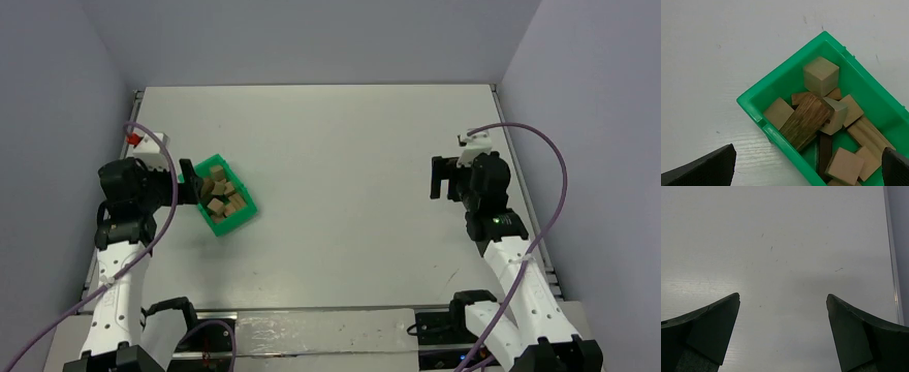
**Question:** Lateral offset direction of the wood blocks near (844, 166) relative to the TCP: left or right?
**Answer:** Right.

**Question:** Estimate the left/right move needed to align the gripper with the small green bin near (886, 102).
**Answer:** For the small green bin near (886, 102): 7.5 cm to the right.

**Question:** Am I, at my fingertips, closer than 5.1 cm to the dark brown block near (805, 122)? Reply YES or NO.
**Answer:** NO

